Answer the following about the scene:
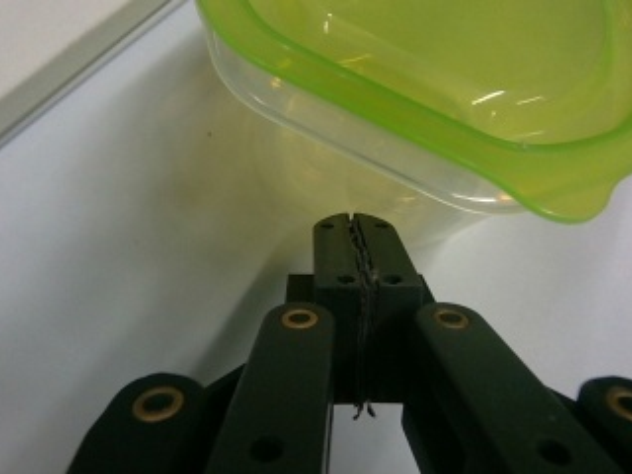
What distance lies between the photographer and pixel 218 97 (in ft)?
0.454

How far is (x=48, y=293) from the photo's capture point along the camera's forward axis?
0.341 feet

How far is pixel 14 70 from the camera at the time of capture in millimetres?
115

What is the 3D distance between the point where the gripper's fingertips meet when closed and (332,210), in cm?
1.5

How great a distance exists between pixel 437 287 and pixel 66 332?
0.095 metres

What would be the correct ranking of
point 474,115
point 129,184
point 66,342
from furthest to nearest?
point 474,115 → point 129,184 → point 66,342

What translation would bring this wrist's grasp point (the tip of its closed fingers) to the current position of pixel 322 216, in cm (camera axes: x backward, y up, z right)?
(0.0, 1.3, -0.6)

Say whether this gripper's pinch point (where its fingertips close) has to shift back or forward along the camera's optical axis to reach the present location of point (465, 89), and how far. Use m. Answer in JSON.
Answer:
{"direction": "forward", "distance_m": 0.049}

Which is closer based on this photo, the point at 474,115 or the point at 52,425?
the point at 52,425

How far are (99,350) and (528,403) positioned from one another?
0.091 metres

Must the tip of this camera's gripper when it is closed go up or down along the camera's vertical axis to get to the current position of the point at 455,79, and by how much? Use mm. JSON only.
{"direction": "up", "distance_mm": 67}

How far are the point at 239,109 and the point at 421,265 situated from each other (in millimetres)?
74

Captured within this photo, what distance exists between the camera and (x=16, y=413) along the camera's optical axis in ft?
0.301

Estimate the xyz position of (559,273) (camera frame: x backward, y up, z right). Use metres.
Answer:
(-0.129, -0.011, 0.073)

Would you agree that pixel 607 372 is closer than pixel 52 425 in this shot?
No

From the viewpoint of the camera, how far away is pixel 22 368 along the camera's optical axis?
96 millimetres

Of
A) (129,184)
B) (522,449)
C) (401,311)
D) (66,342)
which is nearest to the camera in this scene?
(522,449)

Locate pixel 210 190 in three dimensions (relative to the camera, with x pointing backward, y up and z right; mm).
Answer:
(-123, 13, -30)

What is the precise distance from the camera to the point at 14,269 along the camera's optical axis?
0.344 ft

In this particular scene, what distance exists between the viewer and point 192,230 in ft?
0.384

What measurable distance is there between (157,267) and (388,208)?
6.5 centimetres

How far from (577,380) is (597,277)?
1.34 inches

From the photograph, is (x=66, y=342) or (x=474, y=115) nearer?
(x=66, y=342)

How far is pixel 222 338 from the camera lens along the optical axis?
0.106 m

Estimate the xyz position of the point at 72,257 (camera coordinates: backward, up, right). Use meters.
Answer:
(-0.109, -0.005, -0.062)

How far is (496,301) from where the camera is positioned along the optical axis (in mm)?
122

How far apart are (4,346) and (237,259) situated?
0.188ft
